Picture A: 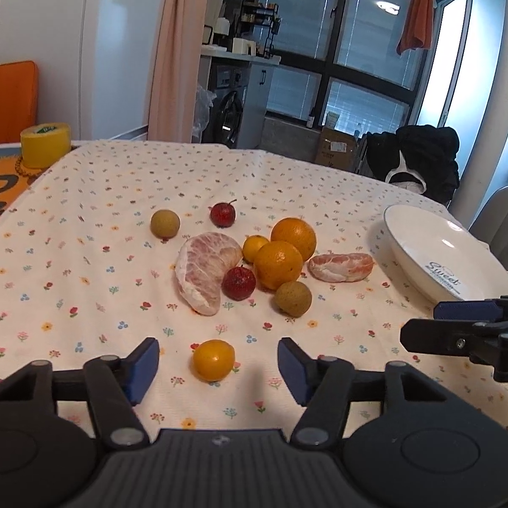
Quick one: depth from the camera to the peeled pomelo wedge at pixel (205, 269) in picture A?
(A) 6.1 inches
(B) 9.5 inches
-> B
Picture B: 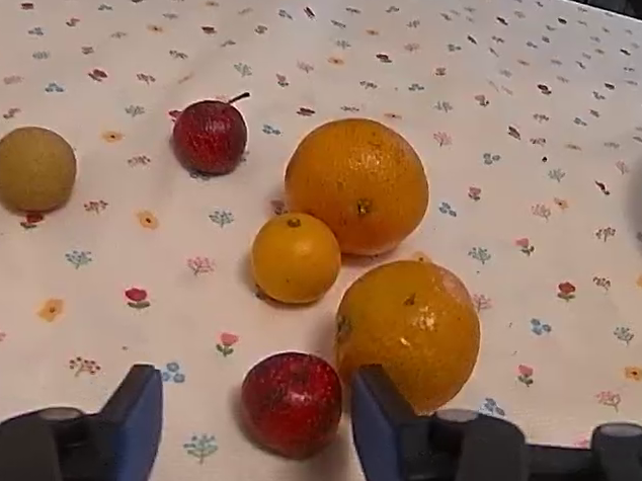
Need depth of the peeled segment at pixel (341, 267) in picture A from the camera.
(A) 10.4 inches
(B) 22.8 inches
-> A
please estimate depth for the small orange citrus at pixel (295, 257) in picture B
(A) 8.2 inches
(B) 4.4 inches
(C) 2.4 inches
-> A
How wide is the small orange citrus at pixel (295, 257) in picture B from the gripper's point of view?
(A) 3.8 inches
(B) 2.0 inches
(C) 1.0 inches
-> C
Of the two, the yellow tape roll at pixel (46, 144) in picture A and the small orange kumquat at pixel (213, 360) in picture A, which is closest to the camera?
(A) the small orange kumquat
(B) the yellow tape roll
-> A
